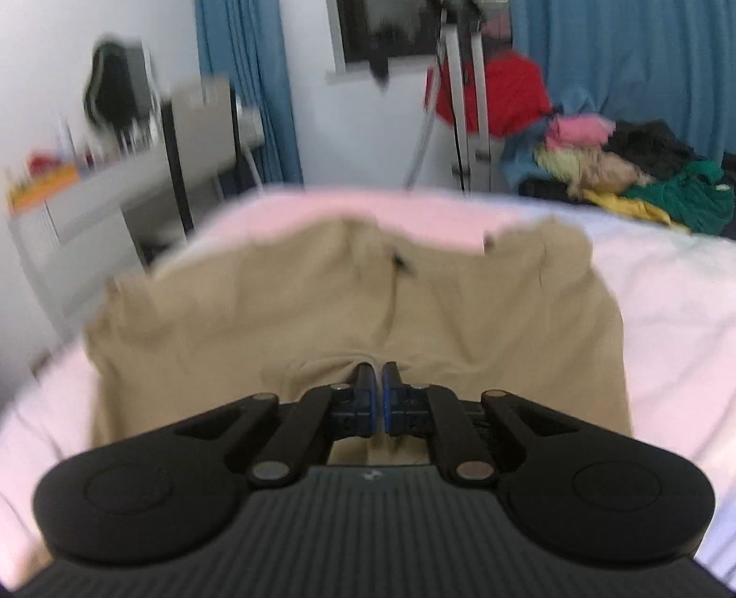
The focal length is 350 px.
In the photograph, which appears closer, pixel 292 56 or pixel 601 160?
pixel 601 160

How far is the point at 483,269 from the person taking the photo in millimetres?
213

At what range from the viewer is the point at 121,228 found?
87.0 centimetres

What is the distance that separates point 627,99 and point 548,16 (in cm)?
41.2

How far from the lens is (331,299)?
0.744 feet

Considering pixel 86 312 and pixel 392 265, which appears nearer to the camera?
pixel 392 265

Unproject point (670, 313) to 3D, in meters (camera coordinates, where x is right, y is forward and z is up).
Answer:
(0.246, 0.203, -0.014)

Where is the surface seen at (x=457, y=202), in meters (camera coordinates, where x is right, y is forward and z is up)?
(0.107, 0.396, 0.116)

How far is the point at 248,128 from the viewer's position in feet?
4.362

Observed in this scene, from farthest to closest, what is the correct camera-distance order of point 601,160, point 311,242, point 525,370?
point 601,160, point 311,242, point 525,370

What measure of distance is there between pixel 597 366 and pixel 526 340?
0.139 feet

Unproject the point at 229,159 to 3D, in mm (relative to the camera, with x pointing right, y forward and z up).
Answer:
(-523, 1159, 518)

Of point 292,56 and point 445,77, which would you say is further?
point 292,56

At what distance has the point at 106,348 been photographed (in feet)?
0.733

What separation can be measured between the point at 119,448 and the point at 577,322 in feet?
0.685

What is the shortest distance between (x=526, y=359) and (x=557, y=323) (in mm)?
32

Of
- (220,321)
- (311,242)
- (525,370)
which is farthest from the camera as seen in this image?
(311,242)

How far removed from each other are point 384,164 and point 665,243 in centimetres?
132.3

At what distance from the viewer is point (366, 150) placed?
1.455m

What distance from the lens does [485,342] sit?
0.589 ft

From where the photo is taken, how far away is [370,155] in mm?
1460

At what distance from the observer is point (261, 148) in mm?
1534

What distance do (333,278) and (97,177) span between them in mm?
982
